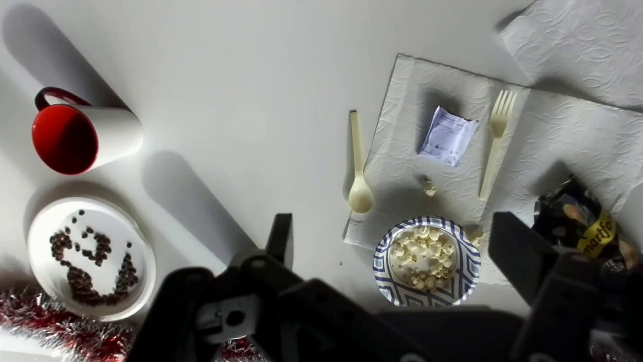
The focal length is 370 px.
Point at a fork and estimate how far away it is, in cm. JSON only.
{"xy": [499, 118], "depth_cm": 49.2}
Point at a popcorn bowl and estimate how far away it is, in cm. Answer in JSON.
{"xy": [449, 293], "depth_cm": 53.3}
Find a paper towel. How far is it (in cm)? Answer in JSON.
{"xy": [574, 132], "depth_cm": 48.3}
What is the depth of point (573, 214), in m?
0.474
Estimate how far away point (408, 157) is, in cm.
52.2
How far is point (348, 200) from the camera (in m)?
0.550
